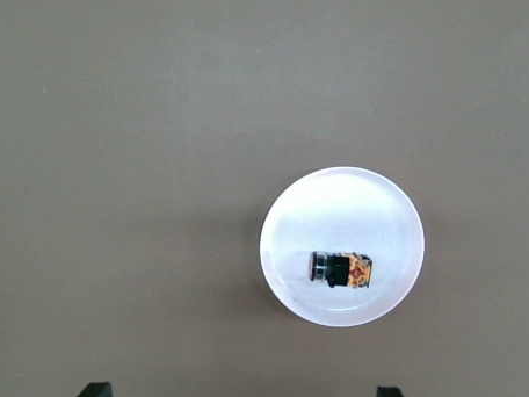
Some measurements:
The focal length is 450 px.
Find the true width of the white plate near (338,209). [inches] Somewhere near 7.3 in.
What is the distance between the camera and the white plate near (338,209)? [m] It's roughly 0.512 m from the lens.
